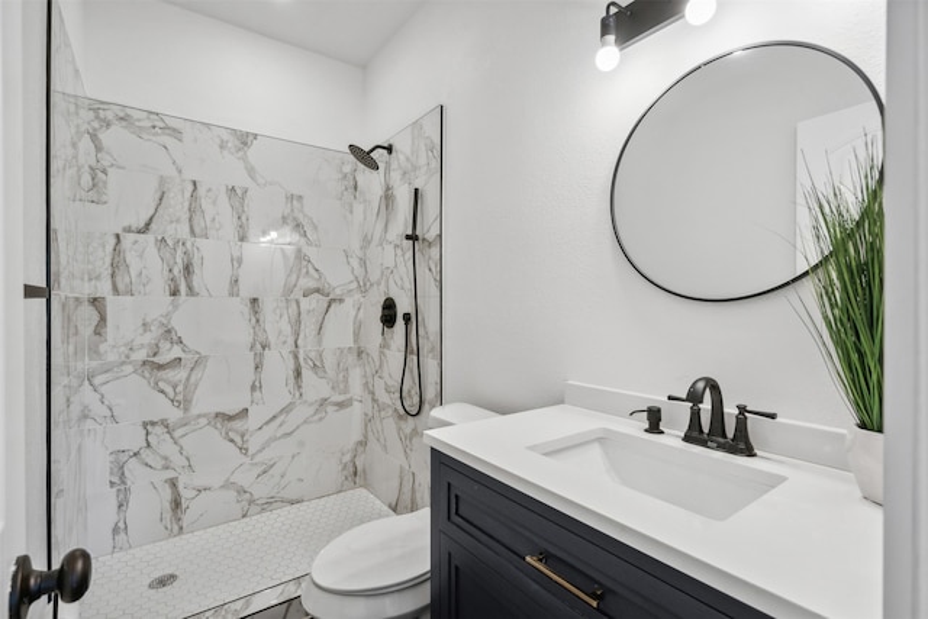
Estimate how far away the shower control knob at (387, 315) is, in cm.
257.6
